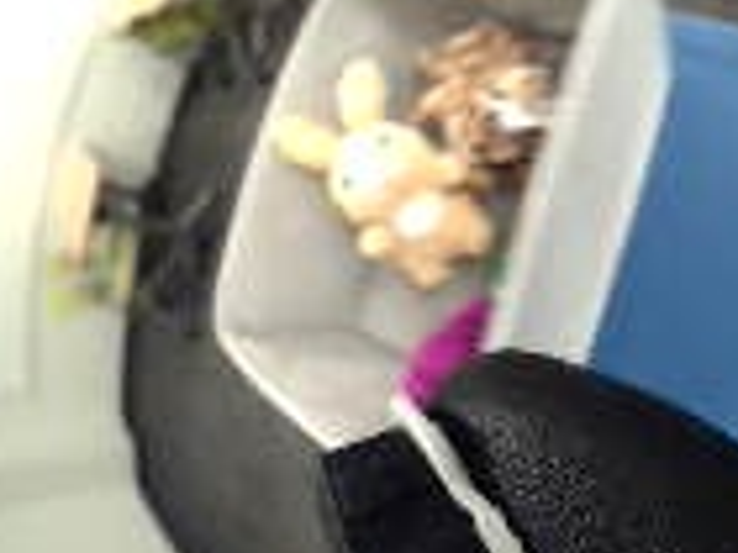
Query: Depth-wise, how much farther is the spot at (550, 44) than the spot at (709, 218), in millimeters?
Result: 46
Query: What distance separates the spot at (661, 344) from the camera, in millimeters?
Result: 257
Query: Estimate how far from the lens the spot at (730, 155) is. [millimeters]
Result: 224
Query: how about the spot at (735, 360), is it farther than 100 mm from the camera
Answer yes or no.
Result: Yes
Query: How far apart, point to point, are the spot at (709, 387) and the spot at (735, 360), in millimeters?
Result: 29
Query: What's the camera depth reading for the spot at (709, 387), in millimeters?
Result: 231
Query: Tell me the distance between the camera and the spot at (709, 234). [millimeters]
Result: 236
